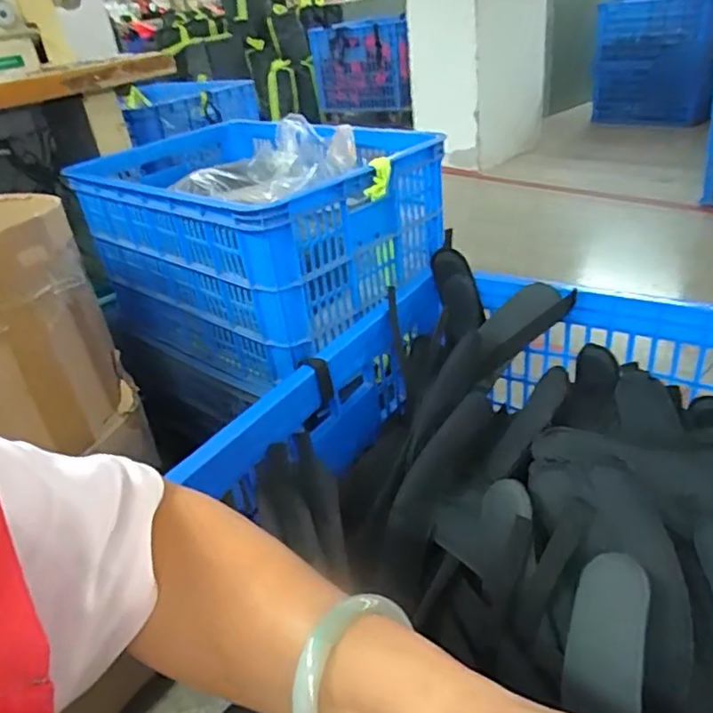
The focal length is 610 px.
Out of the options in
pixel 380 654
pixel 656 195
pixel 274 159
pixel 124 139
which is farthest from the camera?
pixel 656 195

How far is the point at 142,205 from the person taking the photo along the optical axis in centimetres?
94.3

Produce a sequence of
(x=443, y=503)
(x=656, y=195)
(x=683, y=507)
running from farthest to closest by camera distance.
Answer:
(x=656, y=195)
(x=443, y=503)
(x=683, y=507)

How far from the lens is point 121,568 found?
0.961 ft

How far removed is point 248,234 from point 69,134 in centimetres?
67.2

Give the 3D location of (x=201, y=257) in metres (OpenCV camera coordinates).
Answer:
(-0.229, -0.146, 0.899)

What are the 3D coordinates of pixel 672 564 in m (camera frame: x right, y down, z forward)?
(0.342, 0.226, 0.659)

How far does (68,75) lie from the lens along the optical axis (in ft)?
3.710

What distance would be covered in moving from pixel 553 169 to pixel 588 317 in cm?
209.6

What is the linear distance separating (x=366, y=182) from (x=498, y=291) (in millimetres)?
257

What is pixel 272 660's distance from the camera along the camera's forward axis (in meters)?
0.272

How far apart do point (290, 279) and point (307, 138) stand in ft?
1.257

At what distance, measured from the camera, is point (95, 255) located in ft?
3.719

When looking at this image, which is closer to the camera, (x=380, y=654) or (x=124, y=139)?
(x=380, y=654)

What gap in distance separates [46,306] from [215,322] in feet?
1.063

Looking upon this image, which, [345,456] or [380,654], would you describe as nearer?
[380,654]

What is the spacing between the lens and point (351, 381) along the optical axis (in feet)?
2.945

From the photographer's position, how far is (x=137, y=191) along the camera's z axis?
926mm

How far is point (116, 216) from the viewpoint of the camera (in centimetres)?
103.2

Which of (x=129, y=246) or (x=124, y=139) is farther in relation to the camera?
(x=124, y=139)

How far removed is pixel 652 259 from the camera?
191.4 cm

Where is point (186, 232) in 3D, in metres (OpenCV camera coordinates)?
(-0.248, -0.180, 0.886)

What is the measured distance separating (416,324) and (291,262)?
0.259m
